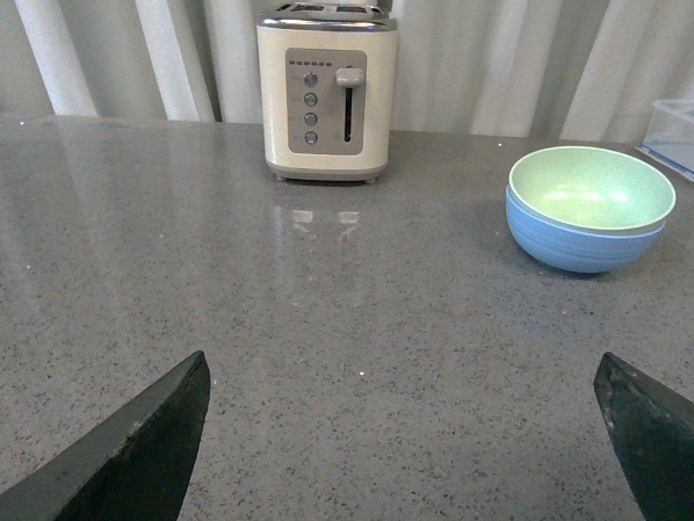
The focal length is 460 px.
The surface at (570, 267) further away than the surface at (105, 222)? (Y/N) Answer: N
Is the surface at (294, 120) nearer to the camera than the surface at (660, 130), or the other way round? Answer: surface at (294, 120)
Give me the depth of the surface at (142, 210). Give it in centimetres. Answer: 49.8
